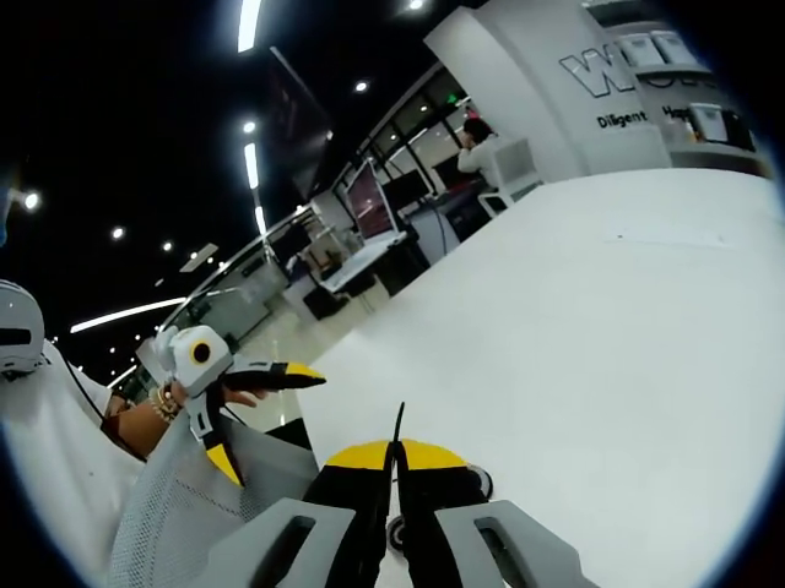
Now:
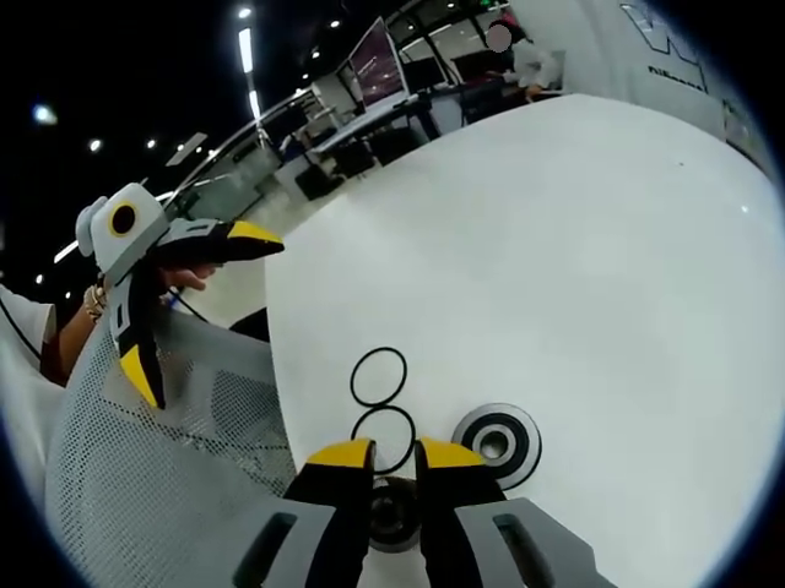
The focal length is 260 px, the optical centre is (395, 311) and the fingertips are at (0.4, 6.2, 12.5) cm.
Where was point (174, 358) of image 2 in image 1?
[241, 456]
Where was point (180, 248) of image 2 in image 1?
[245, 377]
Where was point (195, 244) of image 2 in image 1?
[258, 375]
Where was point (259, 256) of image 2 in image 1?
[307, 386]
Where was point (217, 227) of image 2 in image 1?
[275, 365]
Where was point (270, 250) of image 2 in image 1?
[315, 382]
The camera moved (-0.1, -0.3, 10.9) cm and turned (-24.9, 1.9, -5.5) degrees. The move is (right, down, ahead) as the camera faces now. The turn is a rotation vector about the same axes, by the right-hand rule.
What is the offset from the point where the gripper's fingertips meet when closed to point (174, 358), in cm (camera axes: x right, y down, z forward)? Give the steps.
In image 1: (241, 456)
Lens distortion: too large to triangulate
Depth by eye ≈ 17.8 cm
Right of the camera ≈ -21.1 cm
Down from the camera ≈ 4.5 cm
Offset = (right, down, depth) - fingertips = (-21.1, 4.5, 17.8) - (0.4, 6.2, 12.5) = (-21.5, -1.7, 5.3) cm
Between the fingers? no
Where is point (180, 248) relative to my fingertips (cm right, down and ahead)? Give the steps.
In image 1: (245, 377)
Lens distortion: too large to triangulate
Depth by eye ≈ 16.3 cm
Right of the camera ≈ -18.7 cm
Down from the camera ≈ -5.5 cm
Offset = (right, down, depth) - fingertips = (-18.7, -5.5, 16.3) - (0.4, 6.2, 12.5) = (-19.1, -11.7, 3.8) cm
Between the fingers? no
